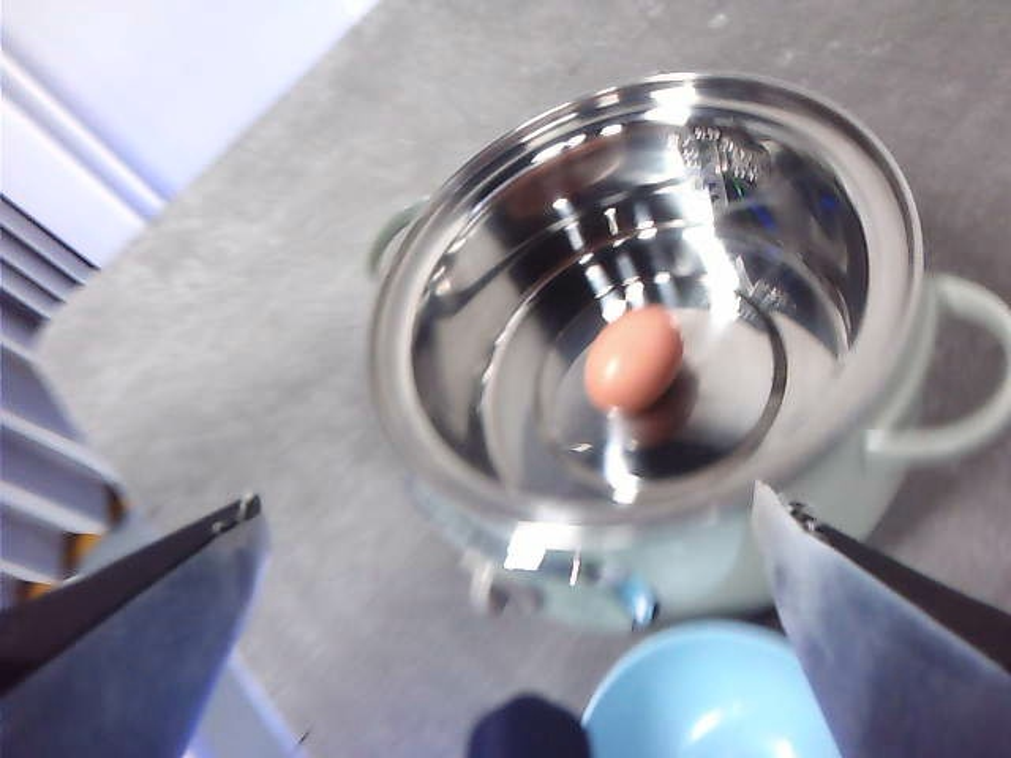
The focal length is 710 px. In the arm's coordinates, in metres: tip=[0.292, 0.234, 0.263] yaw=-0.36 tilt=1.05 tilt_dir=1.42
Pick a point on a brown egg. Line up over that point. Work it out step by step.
Brown egg: at (634, 362)
Spot straight below the gripper: (691, 743)
Error right in the picture ~ 0.005 m (as if seen from straight overhead; perspective puts the point's pixel left of the landing spot)
Error up in the picture ~ 0.147 m
Picture right, in the arm's axes = (cos(yaw), sin(yaw)) = (cos(-0.36), sin(-0.36)) = (0.936, -0.352)
Picture up, in the arm's axes = (-sin(yaw), cos(yaw)) = (0.352, 0.936)
Move = error right * picture right + error up * picture up = 0.005 * (0.936, -0.352) + 0.147 * (0.352, 0.936) = (0.056, 0.136) m
Goal = tip + move = (0.292, 0.234) + (0.056, 0.136) = (0.348, 0.370) m
Length of the move = sqrt(0.056**2 + 0.136**2) = 0.147 m
Already lined up (within 0.02 m)? 0.147 >= 0.02, so no
